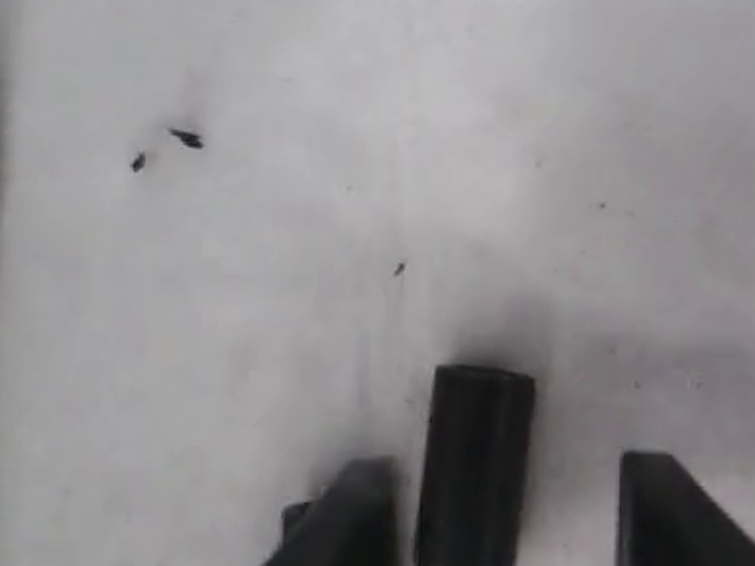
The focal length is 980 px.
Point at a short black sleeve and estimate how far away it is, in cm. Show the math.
Position in the image: (473, 471)
Edges: (422, 467), (527, 480)
Apparent size = √((527 - 422)² + (480 - 467)²) = 106 px
Real size ≈ 1.8 cm
Distance = focal length · real size / apparent size = 980 · 1.8 / 106 = 16.6 cm
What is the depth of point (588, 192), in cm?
17.8
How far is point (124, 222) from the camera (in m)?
0.182
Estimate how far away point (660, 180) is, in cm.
17.7
